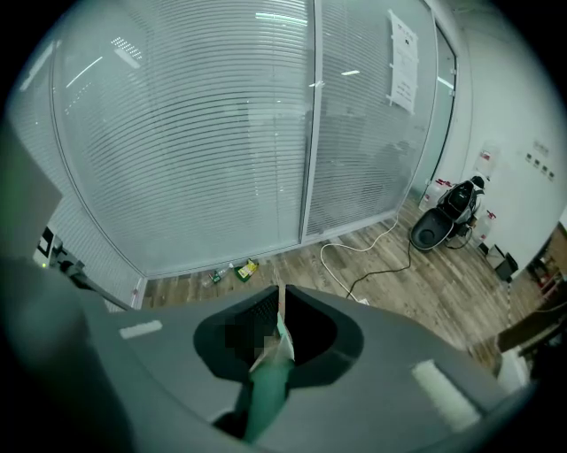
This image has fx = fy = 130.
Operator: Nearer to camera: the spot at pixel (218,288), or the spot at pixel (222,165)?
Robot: The spot at pixel (222,165)
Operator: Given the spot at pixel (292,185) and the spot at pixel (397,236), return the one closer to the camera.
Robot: The spot at pixel (292,185)
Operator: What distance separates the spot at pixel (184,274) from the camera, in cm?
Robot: About 80.4 cm
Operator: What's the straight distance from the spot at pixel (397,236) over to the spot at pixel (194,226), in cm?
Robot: About 164.3 cm
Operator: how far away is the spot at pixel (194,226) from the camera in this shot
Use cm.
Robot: About 65.1 cm
